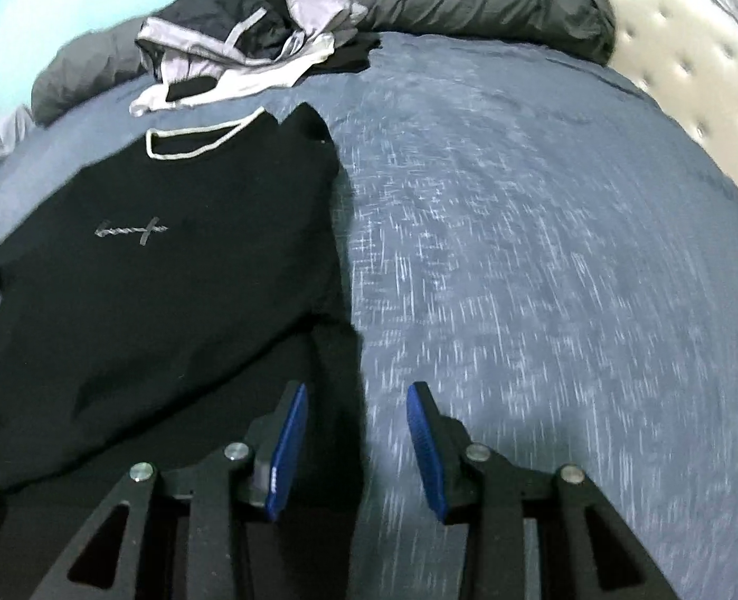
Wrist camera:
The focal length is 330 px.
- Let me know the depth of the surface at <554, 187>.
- 25.1 centimeters, roughly.
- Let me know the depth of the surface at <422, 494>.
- 13.3 centimeters, roughly.
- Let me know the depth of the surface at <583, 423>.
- 14.2 centimeters, roughly.
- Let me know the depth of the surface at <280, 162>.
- 25.7 centimeters, roughly.
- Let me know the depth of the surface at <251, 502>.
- 6.1 centimeters, roughly.
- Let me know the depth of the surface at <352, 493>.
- 13.4 centimeters, roughly.
